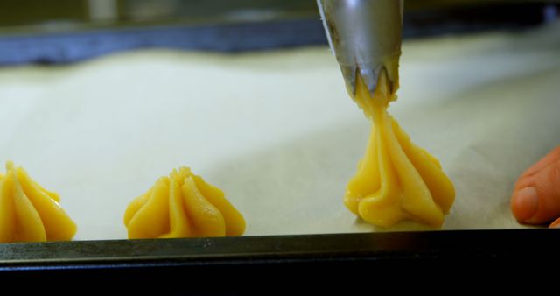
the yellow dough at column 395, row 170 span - 5.6 cm
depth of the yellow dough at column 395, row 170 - 35.9 cm
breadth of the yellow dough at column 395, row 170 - 3.4 cm
